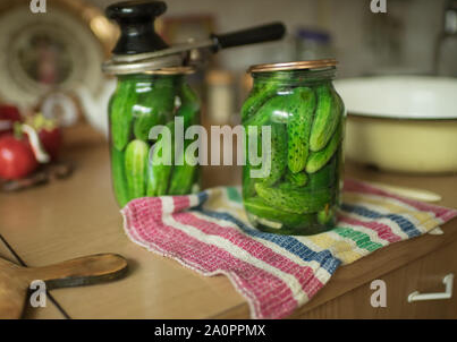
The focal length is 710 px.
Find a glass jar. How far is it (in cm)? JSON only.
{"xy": [294, 147], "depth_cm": 67.4}
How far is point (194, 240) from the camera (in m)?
0.69
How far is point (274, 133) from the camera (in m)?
0.68
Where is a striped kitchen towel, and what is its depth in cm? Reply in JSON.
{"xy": [273, 255], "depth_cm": 65.6}
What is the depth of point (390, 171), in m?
0.91
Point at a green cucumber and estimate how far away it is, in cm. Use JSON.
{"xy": [299, 128], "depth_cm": 66.9}
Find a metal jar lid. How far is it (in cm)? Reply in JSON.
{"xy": [294, 66], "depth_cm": 66.0}
